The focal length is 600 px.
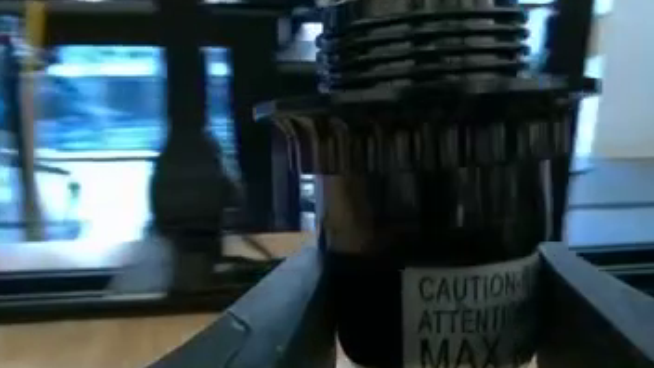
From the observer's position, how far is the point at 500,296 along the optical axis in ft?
0.270

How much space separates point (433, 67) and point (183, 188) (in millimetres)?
499

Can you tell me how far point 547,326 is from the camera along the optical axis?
0.087 m

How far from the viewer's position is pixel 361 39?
80 mm

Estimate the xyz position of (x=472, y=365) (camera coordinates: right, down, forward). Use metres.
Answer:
(0.020, 0.025, 0.083)

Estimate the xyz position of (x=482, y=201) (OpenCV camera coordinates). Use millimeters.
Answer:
(21, 2, 78)

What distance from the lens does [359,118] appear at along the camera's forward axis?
78mm

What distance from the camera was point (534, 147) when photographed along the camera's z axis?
7.7 cm

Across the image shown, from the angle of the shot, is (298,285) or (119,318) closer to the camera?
(298,285)

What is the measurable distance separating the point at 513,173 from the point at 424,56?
0.020m

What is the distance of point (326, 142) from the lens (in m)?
0.082

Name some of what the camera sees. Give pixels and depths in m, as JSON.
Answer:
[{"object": "black socket", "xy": [439, 272], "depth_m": 0.080}]

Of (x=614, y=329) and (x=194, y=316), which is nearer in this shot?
(x=614, y=329)

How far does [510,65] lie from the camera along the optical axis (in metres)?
0.076

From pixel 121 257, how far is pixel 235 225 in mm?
171

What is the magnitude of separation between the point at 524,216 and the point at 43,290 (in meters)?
0.642

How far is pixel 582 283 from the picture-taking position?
0.081 metres
